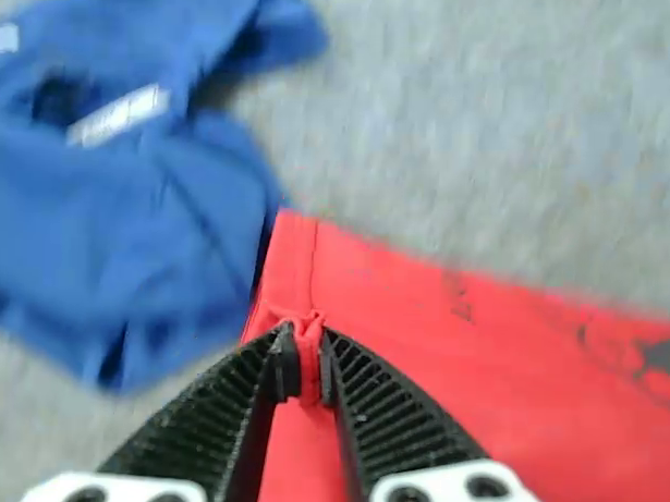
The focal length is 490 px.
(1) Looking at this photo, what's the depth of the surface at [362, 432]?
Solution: Approximately 3.5 in.
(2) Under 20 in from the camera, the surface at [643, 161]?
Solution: Yep.
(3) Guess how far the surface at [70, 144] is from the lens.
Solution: Approximately 8.3 in.
